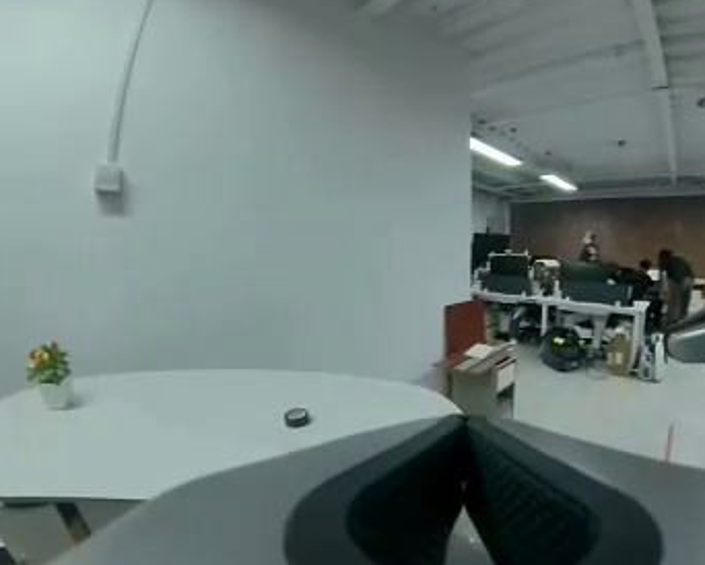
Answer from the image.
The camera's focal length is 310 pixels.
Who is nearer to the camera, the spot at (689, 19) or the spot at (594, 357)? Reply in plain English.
It's the spot at (689, 19).

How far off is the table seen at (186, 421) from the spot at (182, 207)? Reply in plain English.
That's roughly 77 cm.

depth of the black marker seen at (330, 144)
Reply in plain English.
I'd need a view that shows the black marker, and this one doesn't.

